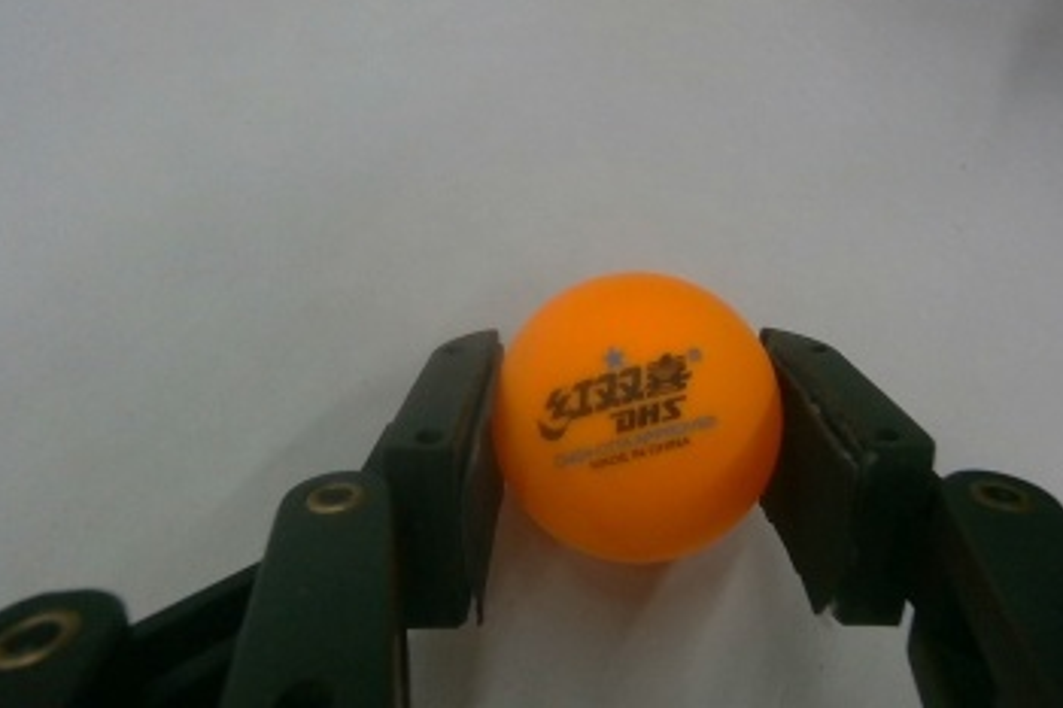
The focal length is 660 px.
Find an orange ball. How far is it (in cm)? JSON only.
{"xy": [639, 420], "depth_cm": 6.6}
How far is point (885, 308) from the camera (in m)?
0.14
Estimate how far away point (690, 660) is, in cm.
10.0
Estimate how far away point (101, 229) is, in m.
0.12
